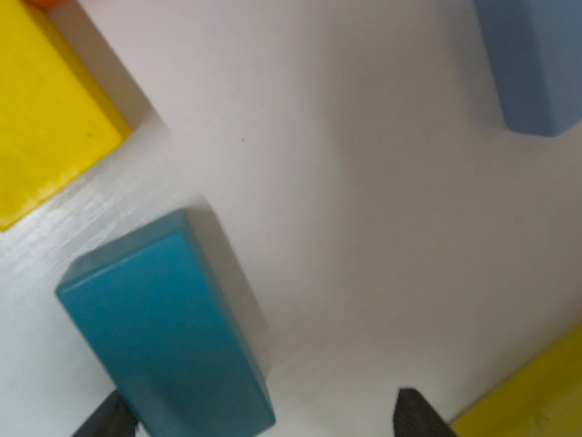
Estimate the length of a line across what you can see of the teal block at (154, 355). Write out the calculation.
Real size ≈ 3.2 cm
Edges: (110, 377), (233, 317)
Size in the image = √((233 - 110)² + (377 - 317)²) = 137 px
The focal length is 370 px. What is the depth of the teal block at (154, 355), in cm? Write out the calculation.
Distance from the camera = focal length × real size / size in the image = 370 × 3.2 / 137 = 8.6 cm
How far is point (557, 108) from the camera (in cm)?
9.8
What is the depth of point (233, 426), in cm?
10.1
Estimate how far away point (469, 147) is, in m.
0.115
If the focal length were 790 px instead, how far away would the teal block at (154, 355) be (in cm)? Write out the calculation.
Distance from the camera = focal length × real size / size in the image = 790 × 3.2 / 137 = 18.5 cm
